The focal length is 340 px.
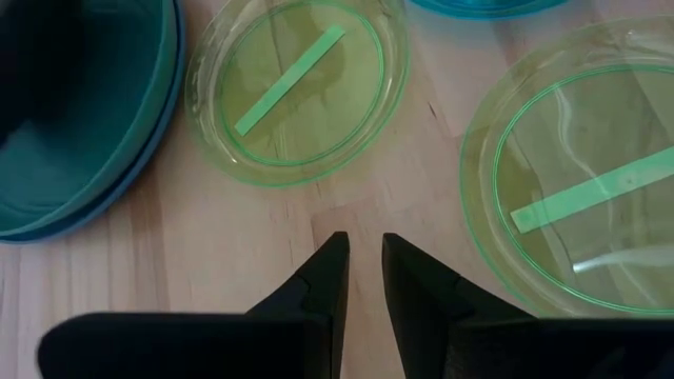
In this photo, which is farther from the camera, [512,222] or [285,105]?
[285,105]

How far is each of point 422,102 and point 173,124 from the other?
0.593 ft

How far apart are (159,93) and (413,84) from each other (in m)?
0.166

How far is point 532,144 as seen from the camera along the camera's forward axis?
178 mm

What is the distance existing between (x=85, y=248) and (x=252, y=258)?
0.142 meters

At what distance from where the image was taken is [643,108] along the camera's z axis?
167mm

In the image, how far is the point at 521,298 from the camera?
0.164m

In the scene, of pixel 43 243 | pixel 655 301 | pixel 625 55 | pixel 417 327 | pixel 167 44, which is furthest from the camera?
pixel 43 243

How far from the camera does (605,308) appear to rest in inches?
6.05

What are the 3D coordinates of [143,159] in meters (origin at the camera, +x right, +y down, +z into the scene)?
(-0.133, -0.023, 0.231)

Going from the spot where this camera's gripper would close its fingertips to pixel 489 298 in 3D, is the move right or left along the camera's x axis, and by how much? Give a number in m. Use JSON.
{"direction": "right", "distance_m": 0.019}

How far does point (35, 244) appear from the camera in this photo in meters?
0.269

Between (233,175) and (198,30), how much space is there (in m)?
0.128

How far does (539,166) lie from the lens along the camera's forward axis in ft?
0.573

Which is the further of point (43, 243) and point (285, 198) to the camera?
point (43, 243)

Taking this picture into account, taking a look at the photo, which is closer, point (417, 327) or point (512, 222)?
point (417, 327)

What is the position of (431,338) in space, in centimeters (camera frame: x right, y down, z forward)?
(1.8, 2.9, 6.7)

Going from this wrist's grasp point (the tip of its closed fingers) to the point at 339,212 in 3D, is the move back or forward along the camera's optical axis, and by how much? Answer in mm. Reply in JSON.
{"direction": "forward", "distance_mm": 91}

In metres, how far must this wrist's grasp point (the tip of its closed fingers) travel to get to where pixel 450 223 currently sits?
0.087

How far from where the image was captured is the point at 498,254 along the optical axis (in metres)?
0.171

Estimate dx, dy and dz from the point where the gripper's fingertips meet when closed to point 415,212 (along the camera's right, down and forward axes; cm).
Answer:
(3.2, -0.8, 7.9)

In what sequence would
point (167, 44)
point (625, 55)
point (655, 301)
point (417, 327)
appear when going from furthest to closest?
1. point (167, 44)
2. point (625, 55)
3. point (655, 301)
4. point (417, 327)

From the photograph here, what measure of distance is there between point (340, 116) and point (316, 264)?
14.9 cm

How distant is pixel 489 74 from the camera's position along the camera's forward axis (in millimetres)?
192

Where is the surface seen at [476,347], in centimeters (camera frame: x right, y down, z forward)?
(2.1, 2.3, 5.1)

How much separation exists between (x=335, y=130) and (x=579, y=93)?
5.27 inches

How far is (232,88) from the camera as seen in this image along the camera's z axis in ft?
0.800
